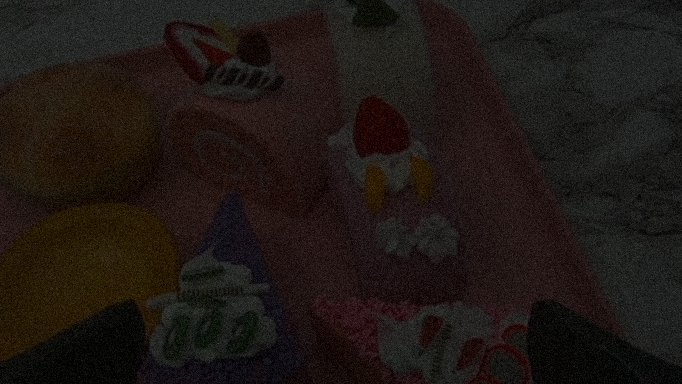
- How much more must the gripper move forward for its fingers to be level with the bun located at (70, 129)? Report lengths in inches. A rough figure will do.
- 4 inches
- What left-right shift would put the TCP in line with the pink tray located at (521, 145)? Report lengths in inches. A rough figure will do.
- 3 inches right
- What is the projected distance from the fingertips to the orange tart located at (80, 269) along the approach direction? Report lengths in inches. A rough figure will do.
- 2 inches
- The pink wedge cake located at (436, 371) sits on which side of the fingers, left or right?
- right
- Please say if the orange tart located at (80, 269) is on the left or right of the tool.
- left
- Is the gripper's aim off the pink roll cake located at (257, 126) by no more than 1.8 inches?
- yes
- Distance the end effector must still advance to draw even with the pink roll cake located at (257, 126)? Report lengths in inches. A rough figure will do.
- 4 inches
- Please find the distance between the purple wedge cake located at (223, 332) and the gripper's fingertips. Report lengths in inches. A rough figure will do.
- 2 inches
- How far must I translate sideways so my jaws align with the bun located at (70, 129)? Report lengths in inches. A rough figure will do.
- 4 inches left
